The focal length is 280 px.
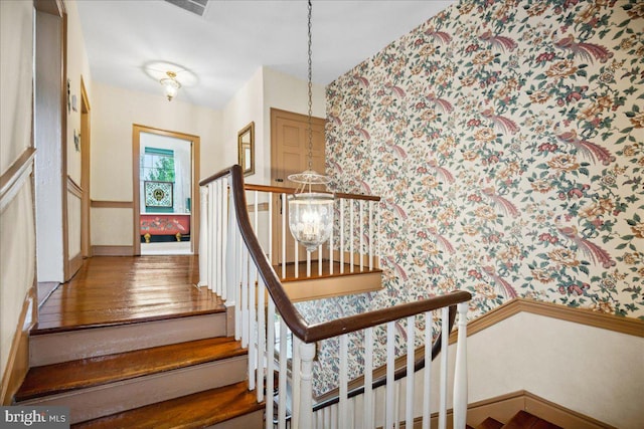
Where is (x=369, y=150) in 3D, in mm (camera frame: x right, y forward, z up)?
(580, 3391, 781)

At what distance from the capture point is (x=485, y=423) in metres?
2.02

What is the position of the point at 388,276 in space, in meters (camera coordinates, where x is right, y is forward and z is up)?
(0.74, 3.11, -0.69)

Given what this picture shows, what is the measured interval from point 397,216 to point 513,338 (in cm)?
144

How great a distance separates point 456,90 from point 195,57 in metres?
2.99

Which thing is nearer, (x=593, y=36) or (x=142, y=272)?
(x=593, y=36)

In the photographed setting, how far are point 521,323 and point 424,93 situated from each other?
215 centimetres

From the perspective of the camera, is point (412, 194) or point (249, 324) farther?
point (412, 194)

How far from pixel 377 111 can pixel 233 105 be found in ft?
8.02

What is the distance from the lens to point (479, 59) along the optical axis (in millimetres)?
2312

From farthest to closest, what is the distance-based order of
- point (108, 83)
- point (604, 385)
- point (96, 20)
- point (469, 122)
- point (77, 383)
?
point (108, 83), point (96, 20), point (469, 122), point (604, 385), point (77, 383)

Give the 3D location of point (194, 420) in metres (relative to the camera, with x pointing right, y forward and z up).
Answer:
(-0.61, 1.34, -0.99)

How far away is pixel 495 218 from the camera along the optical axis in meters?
2.19

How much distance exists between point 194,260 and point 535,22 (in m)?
4.33

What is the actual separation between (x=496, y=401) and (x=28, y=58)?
3.51m

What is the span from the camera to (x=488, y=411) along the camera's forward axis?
6.90ft

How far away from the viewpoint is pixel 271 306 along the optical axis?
131 centimetres

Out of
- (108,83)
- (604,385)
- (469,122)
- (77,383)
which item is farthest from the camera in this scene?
(108,83)

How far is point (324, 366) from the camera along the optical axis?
4.06 metres

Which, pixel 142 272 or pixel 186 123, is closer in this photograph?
pixel 142 272

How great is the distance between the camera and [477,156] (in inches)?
90.9

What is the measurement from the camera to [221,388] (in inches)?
63.1

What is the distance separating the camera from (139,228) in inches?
171
